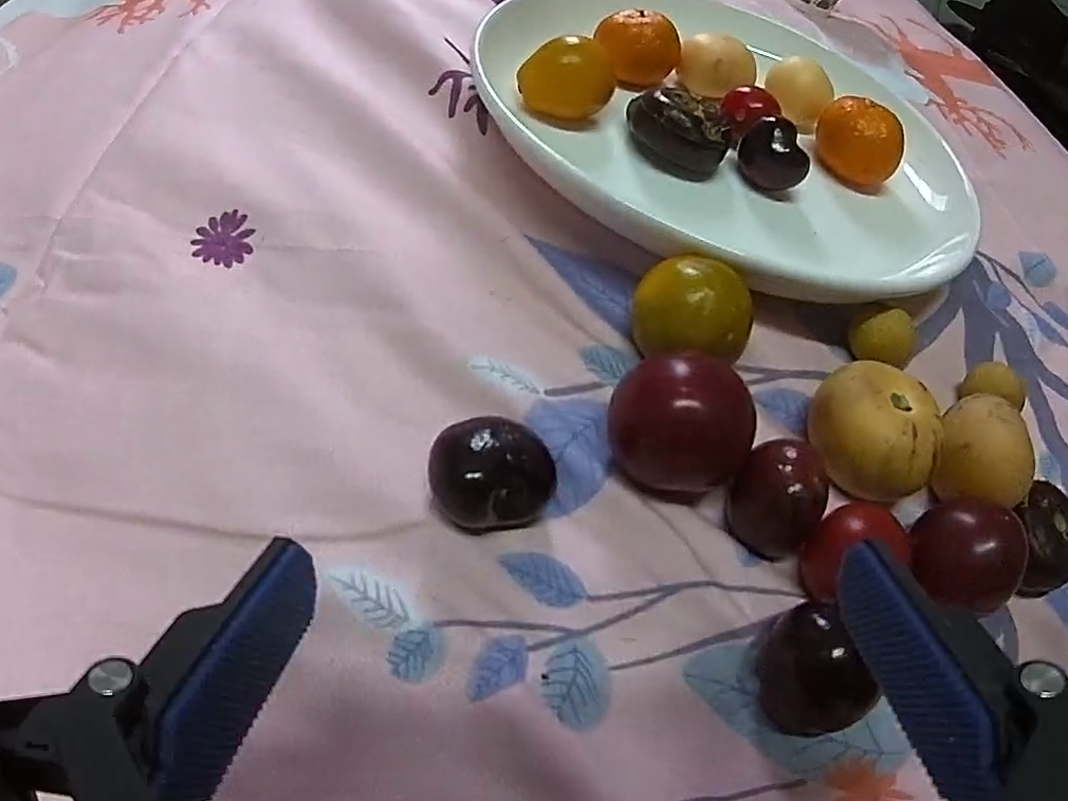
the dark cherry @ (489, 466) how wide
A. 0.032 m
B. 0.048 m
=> A
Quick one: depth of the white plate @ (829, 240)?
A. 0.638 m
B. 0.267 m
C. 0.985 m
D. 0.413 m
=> B
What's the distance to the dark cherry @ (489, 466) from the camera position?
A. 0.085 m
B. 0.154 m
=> B
